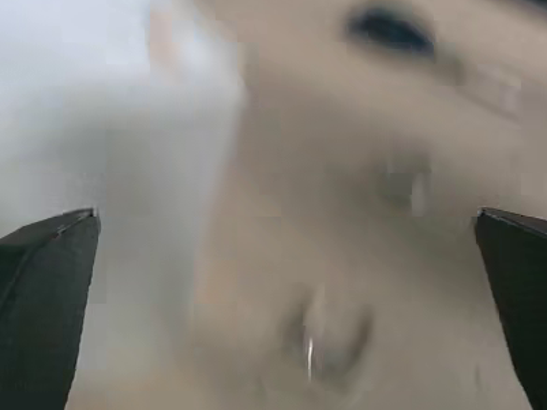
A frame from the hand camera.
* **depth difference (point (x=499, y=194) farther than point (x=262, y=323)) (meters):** 0.118
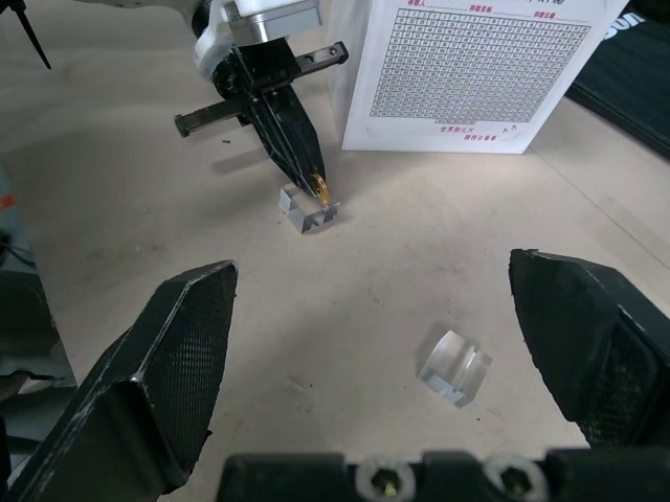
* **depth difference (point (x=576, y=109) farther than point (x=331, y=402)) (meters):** 0.195
